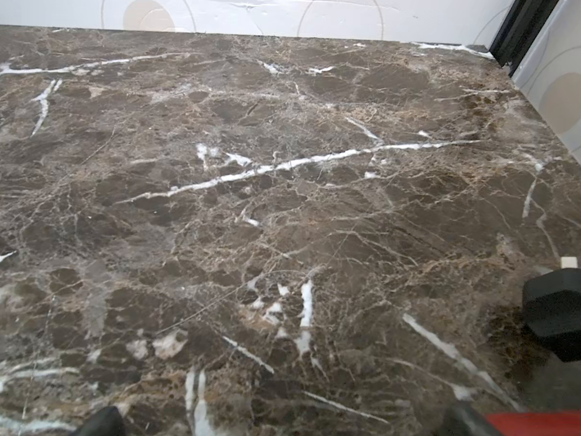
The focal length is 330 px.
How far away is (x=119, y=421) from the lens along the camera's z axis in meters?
0.087

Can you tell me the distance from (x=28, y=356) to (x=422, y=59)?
396 millimetres

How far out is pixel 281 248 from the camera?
0.641 feet

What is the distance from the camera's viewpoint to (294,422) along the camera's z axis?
14.1cm

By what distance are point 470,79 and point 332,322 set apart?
0.287 metres

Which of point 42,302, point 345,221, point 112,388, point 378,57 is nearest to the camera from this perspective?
point 112,388

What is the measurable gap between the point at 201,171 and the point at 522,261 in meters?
0.215

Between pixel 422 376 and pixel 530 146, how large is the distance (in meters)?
0.218

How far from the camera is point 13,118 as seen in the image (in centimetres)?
24.6

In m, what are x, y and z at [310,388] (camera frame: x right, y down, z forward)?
(0.009, 0.075, 0.150)

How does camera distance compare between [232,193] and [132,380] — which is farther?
[232,193]

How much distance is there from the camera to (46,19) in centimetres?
37.1

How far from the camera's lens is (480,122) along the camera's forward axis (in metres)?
0.292

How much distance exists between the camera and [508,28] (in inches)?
15.88

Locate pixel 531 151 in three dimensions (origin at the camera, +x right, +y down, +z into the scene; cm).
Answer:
(19.6, -5.0, 27.2)

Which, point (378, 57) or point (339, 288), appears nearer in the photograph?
point (339, 288)

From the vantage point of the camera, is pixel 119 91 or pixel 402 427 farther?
pixel 119 91

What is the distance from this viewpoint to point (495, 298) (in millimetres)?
187

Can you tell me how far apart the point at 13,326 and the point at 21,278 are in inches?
1.05

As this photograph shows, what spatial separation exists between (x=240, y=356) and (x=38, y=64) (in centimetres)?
31.0

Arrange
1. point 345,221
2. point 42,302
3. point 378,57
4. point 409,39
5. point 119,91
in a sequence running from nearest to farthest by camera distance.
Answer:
point 42,302 → point 345,221 → point 119,91 → point 378,57 → point 409,39

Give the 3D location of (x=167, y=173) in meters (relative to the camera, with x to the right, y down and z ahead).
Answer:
(-0.086, -0.028, 0.225)

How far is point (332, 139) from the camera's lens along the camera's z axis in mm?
261
